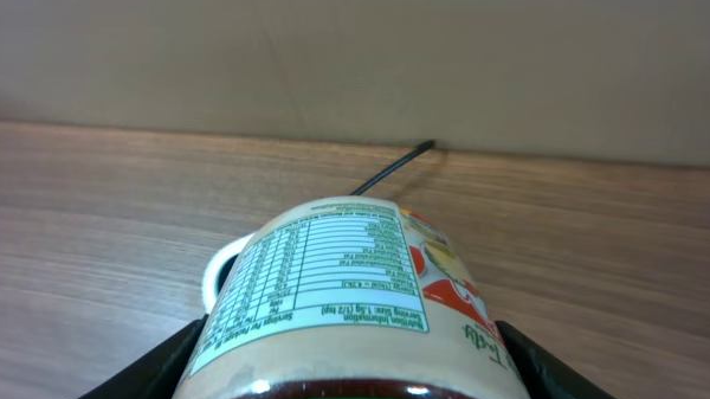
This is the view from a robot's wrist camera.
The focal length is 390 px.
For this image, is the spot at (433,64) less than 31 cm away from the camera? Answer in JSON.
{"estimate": true}
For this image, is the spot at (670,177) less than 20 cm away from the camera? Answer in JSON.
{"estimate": false}
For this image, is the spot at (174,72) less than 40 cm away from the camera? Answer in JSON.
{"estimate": true}
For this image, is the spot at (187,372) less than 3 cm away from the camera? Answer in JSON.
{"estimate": false}
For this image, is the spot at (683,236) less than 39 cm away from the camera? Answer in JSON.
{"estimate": true}
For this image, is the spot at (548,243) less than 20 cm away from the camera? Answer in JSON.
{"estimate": false}
